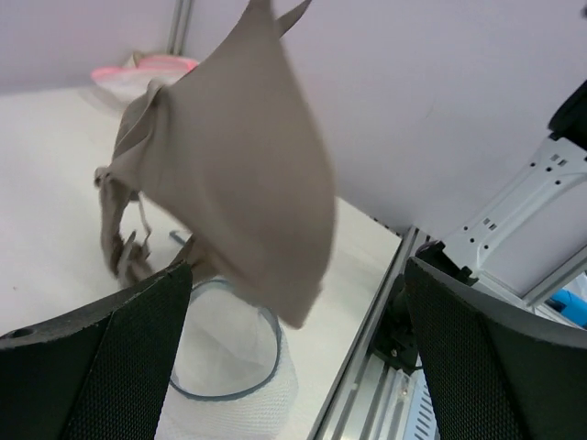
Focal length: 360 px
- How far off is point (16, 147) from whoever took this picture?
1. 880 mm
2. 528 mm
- 2. 528 mm
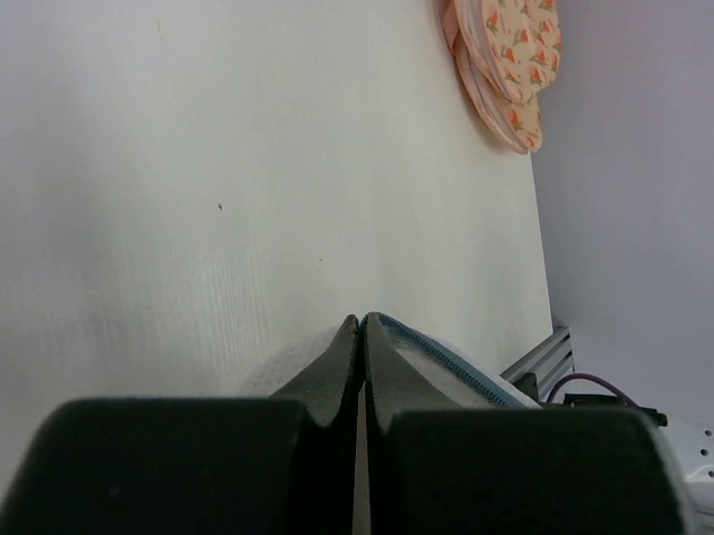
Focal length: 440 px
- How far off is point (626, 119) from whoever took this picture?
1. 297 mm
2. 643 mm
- 2. 643 mm
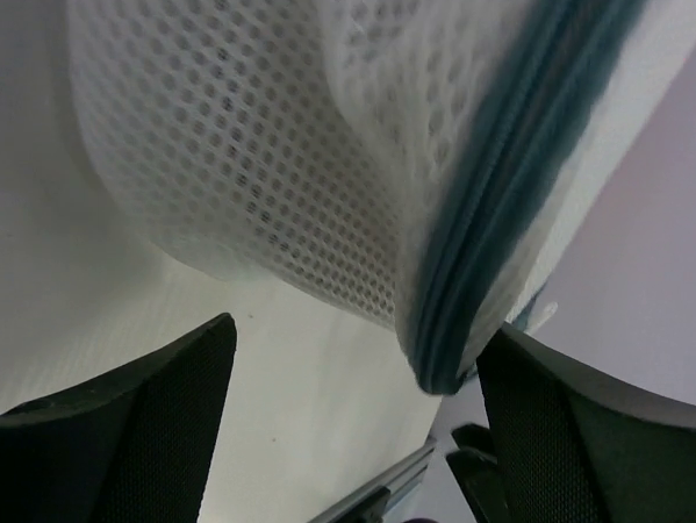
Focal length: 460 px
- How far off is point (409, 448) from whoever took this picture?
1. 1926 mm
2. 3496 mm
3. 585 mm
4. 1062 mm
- 3. 585 mm
